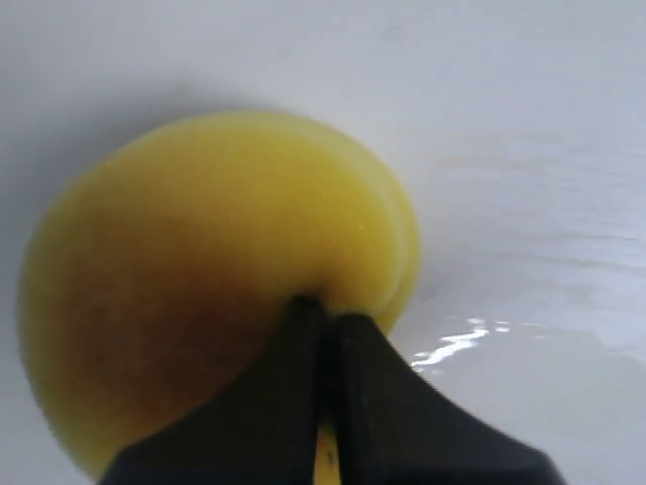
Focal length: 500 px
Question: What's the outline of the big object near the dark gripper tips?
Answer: Rounded, roughly oval

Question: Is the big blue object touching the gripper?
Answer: No, the big object is yellow.

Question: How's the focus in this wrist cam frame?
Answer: It's quite blurry, with soft edges on nearly everything.

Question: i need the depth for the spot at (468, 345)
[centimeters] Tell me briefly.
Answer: Around 13.3 centimetres.

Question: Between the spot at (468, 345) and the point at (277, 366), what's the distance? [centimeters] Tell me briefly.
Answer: 6.8 centimetres

